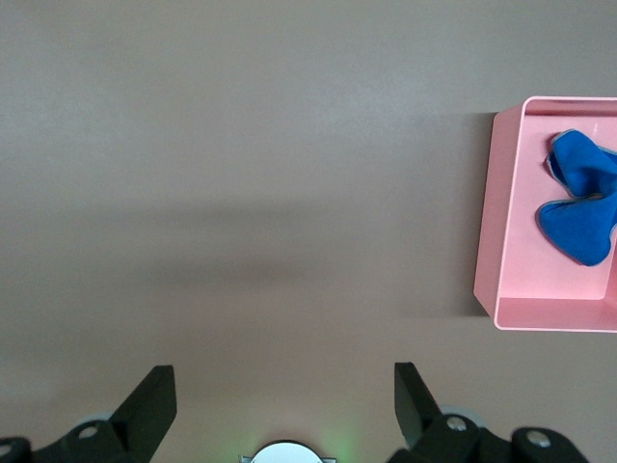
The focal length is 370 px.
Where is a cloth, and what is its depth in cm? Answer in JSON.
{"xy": [577, 197], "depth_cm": 57.4}
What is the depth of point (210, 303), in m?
0.650
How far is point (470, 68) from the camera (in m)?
0.555
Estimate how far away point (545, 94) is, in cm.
56.0
